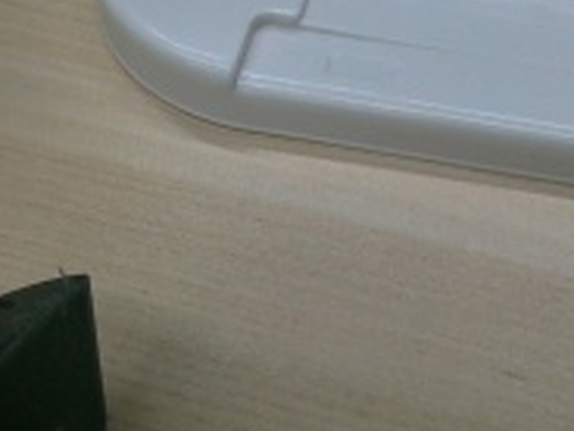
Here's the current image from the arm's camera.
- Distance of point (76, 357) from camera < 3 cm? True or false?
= False.
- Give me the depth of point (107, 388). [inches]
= 4.1
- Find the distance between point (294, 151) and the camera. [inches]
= 4.8
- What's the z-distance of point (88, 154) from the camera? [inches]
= 4.9
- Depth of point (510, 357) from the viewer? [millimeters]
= 99
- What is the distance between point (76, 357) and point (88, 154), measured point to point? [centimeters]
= 5.6
